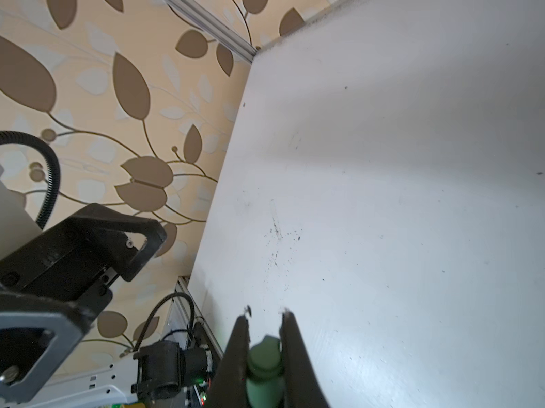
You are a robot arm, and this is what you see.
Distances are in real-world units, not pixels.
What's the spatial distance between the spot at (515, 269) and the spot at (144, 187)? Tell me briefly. Best guess: 736 millimetres.
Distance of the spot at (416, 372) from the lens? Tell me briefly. About 239 millimetres from the camera.
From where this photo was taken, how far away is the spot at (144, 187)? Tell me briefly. Approximately 648 millimetres.
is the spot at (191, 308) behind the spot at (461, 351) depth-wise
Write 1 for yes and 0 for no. 1
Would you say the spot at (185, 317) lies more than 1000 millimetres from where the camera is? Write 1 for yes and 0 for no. 0
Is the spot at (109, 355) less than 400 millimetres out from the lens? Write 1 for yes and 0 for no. 0
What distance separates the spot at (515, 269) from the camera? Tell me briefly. Somewhere near 202 millimetres.
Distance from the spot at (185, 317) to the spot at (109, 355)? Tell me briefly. Roughly 271 millimetres.
